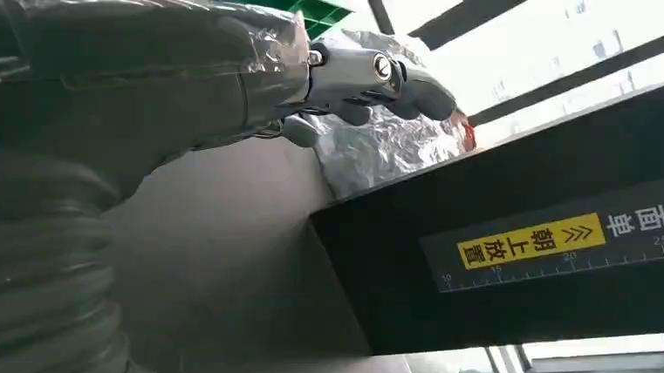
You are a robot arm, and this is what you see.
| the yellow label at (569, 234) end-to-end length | 3.3 in. |
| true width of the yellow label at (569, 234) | 0.8 in. |
